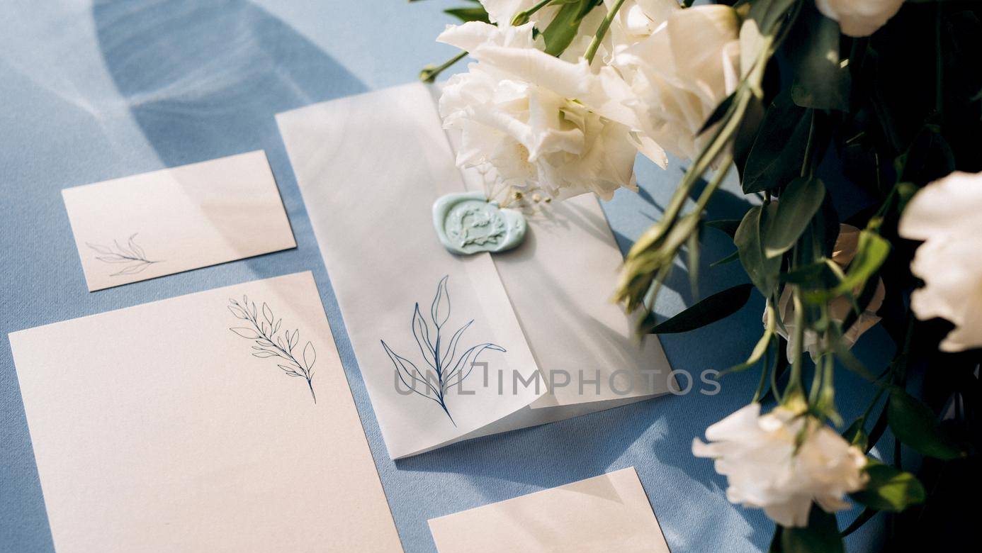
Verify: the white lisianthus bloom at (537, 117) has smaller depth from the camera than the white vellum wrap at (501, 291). Yes.
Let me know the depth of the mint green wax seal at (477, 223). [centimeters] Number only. 45.7
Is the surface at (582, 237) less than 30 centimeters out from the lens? No.
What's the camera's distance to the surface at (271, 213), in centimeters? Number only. 45.4
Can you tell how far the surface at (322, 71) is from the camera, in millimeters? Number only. 491
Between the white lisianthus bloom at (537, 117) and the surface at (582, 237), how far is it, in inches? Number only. 4.6
